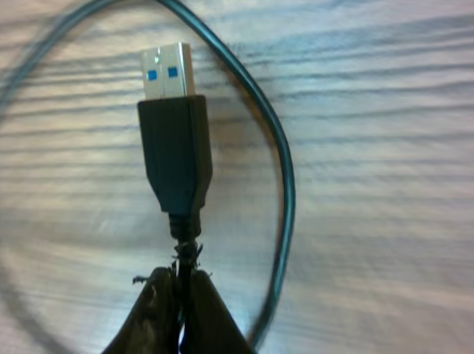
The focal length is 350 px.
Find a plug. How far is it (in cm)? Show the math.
Pixel: (173, 113)
Edges: (164, 47), (188, 239)
Size in the image = sqrt((188 - 164)**2 + (239 - 47)**2) = 193 px
True size ~ 5.6 cm
Distance from the camera = focal length * true size / size in the image = 350 * 5.6 / 193 = 10.2 cm
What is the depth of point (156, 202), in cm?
15.8
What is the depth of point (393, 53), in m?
0.138
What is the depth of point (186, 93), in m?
0.097
